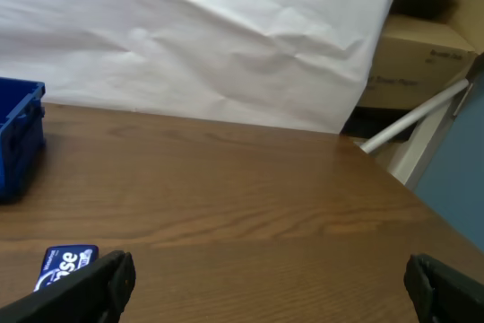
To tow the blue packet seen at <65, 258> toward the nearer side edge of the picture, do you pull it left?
Yes.
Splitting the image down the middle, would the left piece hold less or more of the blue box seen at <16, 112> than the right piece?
More.
